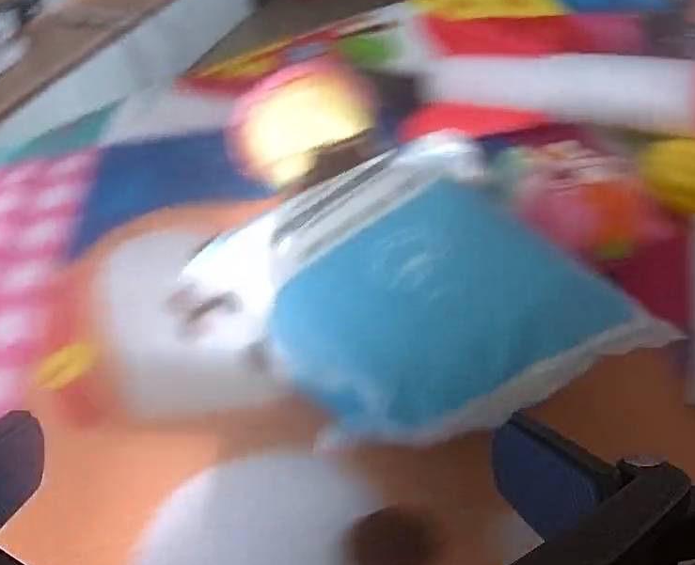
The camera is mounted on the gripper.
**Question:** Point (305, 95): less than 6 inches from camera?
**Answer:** No

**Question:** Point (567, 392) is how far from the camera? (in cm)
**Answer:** Its depth is about 19.2 centimetres.

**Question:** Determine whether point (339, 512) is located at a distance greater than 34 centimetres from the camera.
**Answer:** No

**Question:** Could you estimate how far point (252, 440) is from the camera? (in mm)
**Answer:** 190 millimetres, roughly.

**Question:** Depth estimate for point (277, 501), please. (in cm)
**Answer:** Somewhere near 17.2 centimetres.

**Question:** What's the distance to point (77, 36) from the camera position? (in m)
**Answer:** Depth: 1.548 metres.

